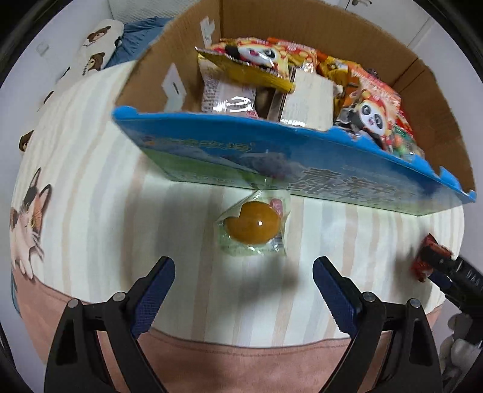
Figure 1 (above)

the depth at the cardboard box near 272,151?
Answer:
87mm
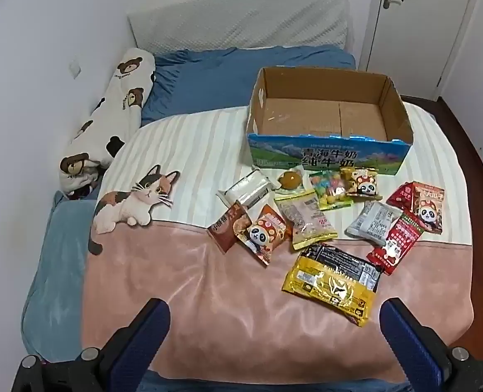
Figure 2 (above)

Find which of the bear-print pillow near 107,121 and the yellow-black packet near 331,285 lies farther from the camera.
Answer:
the bear-print pillow
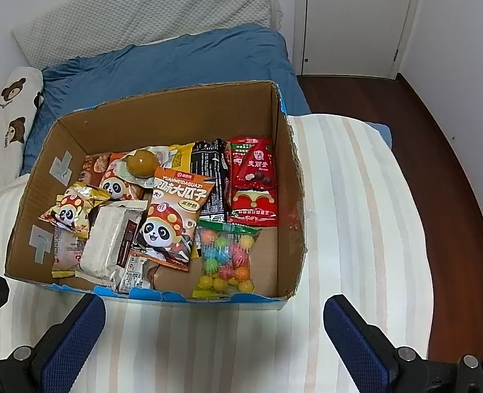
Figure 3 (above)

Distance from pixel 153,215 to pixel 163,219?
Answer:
13mm
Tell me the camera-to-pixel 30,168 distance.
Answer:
887mm
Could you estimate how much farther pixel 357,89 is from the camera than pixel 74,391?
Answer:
1444mm
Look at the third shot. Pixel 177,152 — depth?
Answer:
358mm
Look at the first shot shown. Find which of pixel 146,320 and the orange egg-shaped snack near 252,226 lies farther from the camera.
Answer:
the orange egg-shaped snack near 252,226
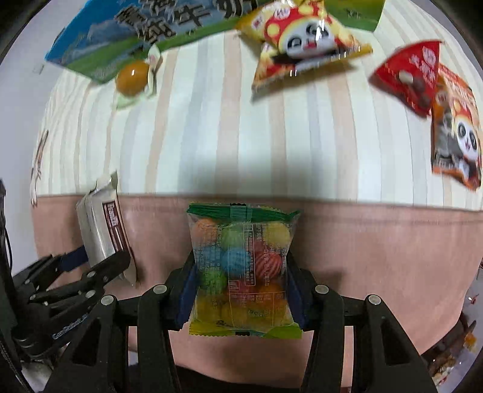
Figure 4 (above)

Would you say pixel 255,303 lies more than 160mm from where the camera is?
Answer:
no
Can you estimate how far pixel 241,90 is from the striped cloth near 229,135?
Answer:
37mm
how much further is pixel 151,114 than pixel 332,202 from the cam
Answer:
32mm
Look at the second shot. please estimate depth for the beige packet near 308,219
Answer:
451mm
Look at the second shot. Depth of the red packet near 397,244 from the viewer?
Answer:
391mm
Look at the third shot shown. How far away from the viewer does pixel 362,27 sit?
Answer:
1417mm
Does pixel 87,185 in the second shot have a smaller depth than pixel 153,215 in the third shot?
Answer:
no
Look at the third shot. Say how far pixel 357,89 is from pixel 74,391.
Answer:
2073mm
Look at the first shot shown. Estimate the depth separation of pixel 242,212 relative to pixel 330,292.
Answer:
68mm
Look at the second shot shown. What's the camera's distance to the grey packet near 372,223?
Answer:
420mm
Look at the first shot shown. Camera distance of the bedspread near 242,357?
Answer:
139mm
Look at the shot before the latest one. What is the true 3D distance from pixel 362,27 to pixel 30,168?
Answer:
2103mm
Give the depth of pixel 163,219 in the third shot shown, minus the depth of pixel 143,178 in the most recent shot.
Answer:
143mm
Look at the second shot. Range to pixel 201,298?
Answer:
423mm
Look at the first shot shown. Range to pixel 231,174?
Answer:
131mm
